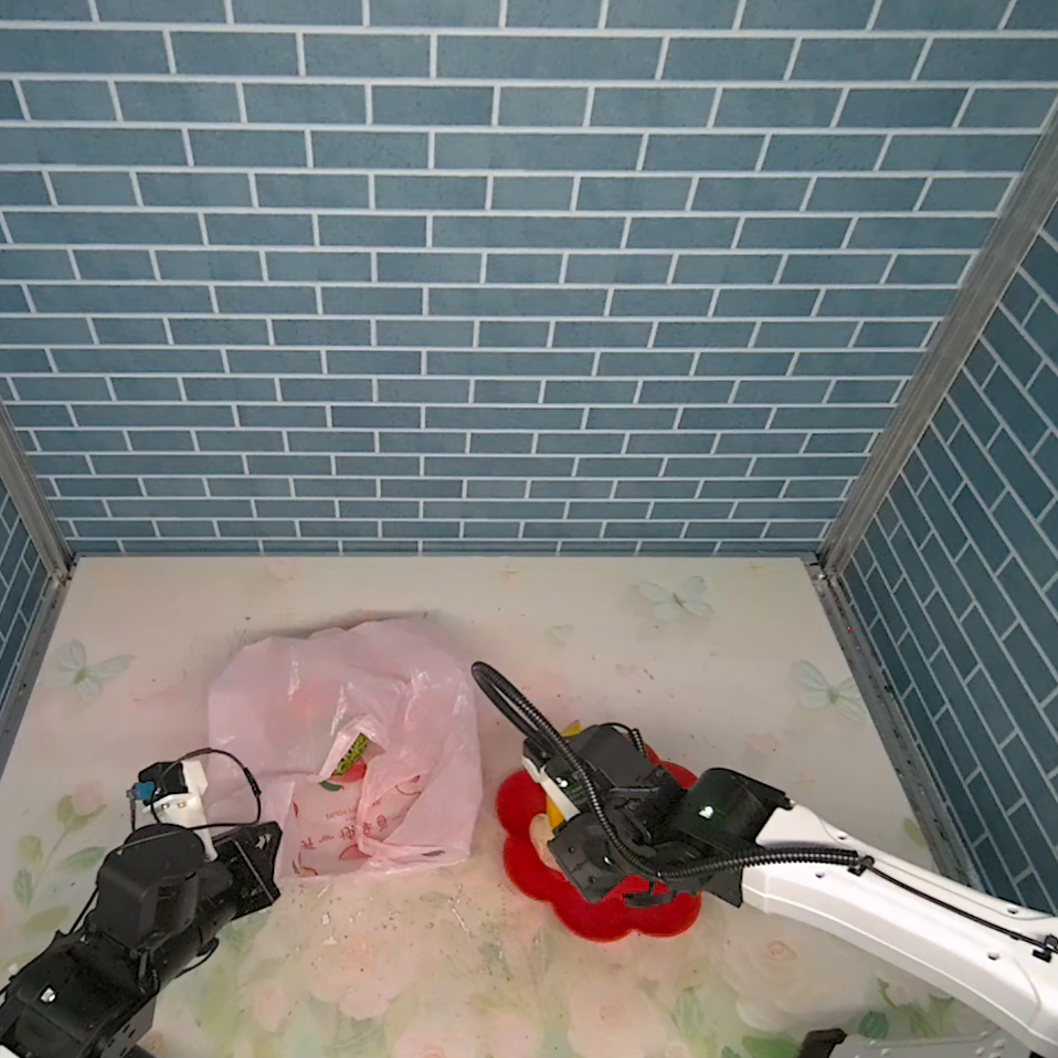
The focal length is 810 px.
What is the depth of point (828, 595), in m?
1.233
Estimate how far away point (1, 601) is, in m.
1.118
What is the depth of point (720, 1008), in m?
0.834
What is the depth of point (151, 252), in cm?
91.3
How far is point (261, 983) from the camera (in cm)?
84.7
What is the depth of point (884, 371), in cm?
103.4
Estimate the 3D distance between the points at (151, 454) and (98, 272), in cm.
25.7
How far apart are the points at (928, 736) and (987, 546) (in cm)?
26.8
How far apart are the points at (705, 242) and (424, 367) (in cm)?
34.7
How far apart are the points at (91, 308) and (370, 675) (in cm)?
55.2
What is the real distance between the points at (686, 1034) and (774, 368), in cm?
78.9
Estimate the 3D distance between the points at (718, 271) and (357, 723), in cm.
65.8
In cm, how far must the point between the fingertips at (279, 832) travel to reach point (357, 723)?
14.4
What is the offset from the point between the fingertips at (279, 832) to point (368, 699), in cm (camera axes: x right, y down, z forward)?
7.8, -11.8, 9.7
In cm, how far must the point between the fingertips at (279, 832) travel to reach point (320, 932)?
17.2
